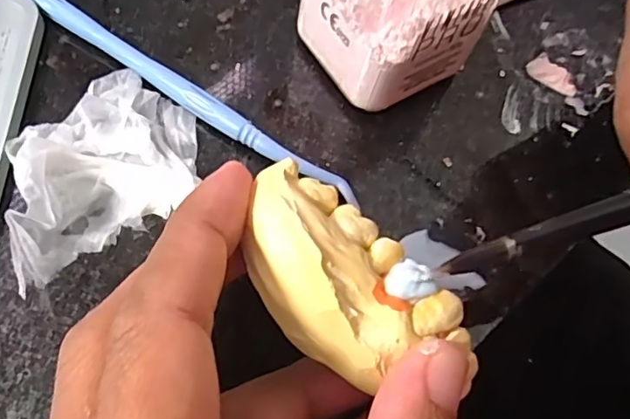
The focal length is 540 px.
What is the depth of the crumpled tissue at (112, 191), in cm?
14.0
